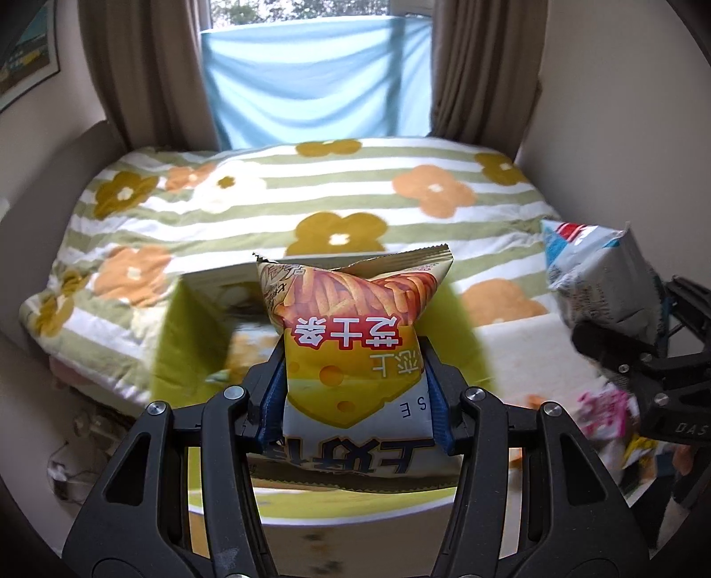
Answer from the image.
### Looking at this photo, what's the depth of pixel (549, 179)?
101 cm

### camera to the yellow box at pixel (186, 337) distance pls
28 cm

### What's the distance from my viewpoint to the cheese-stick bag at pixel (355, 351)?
9 cm

